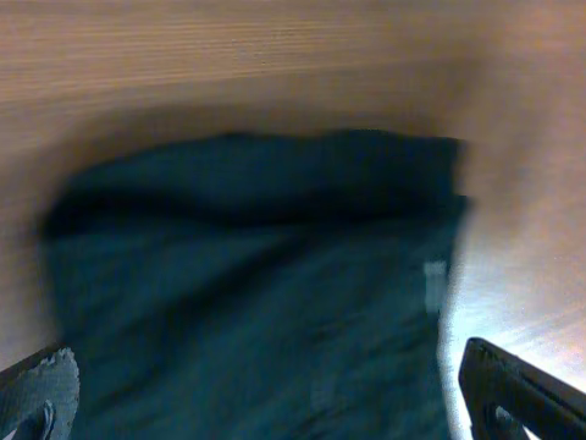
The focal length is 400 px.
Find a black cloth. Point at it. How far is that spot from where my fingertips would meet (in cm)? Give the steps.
Where the fingertips would meet: pixel (268, 361), depth ≈ 9.5 cm
Black cloth: pixel (242, 246), depth ≈ 23.5 cm
Forward = object depth - fingertip depth = 23.5 - 9.5 = 14.0 cm
Right of the fingertips ≈ -1.7 cm
Down from the fingertips ≈ -1.9 cm
Total distance = sqrt(forward^2 + right^2 + down^2) = sqrt(14.0^2 + (-1.7)^2 + (-1.9)^2) = 14.2 cm
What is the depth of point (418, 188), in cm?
28.0
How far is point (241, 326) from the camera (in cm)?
24.2
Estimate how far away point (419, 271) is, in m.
0.29
